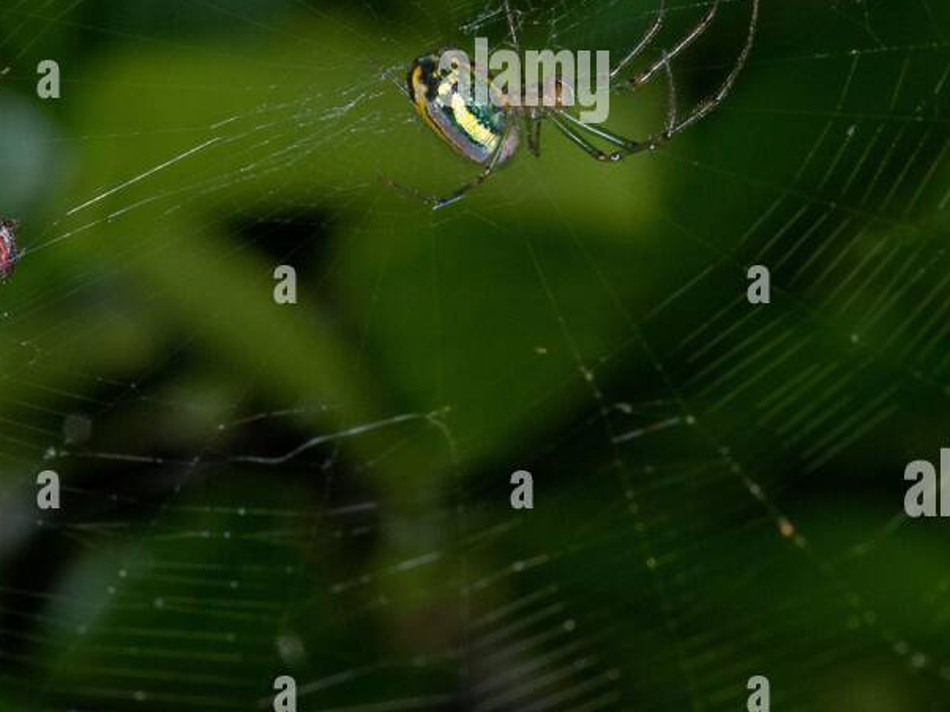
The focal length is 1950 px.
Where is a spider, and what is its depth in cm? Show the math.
Position in the image: (551, 98)
Edge pixels: (382, 180), (748, 48)
Apparent size = sqrt((748 - 382)^2 + (180 - 48)^2) = 389 px
Real size: about 1.5 cm
Depth = focal length * real size / apparent size = 1950 * 1.5 / 389 = 7.5 cm
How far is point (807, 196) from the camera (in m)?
0.07
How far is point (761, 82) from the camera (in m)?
0.07
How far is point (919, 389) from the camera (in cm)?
6.9
